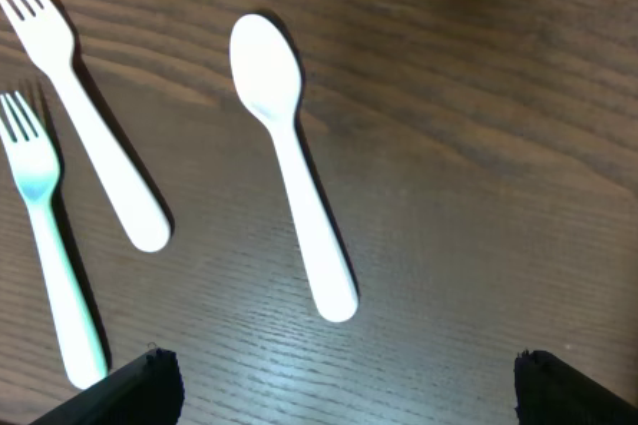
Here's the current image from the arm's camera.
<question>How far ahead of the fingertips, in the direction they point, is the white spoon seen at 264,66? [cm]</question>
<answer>17.0 cm more.</answer>
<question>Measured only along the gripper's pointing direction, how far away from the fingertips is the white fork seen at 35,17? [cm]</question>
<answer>Close to 18.8 cm.</answer>
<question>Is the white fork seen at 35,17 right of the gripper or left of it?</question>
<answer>Left, no doubt.</answer>
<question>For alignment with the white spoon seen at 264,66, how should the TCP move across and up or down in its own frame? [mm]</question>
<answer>You'd move 39 mm to the left and 35 mm up.</answer>
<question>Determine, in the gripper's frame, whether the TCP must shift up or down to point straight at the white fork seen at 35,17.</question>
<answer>For pointing at the white fork seen at 35,17, the required vertical shift in the gripper frame is up.</answer>
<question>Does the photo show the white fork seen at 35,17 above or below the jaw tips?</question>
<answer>In the photo, the white fork seen at 35,17 is above the jaw tips.</answer>
